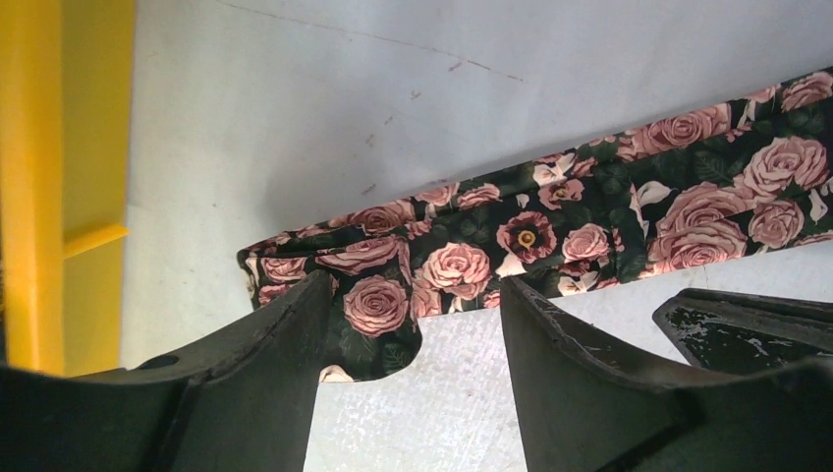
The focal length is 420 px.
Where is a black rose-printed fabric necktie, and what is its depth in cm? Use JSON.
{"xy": [695, 191], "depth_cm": 16.8}
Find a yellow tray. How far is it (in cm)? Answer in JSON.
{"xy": [65, 38], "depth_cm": 13.5}
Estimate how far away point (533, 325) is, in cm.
10.7
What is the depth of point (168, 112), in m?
0.18
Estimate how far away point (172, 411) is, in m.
0.06
